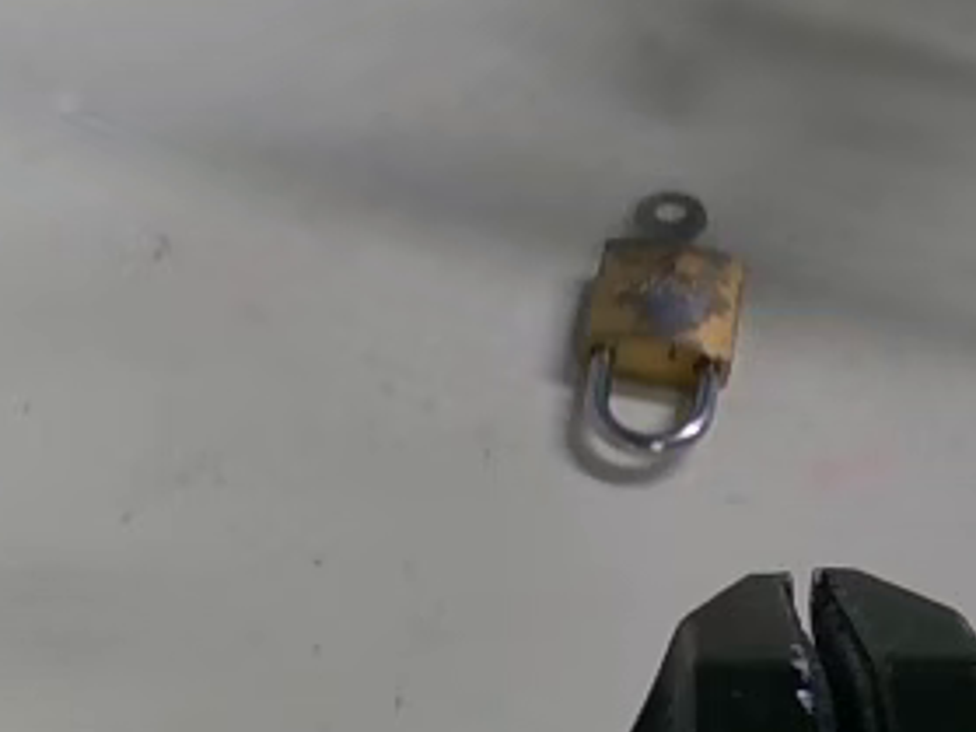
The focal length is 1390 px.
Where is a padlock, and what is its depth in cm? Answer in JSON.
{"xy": [662, 295], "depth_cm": 20.9}
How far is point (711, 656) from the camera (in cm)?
7.9
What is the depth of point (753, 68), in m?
0.261
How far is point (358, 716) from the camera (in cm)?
17.3
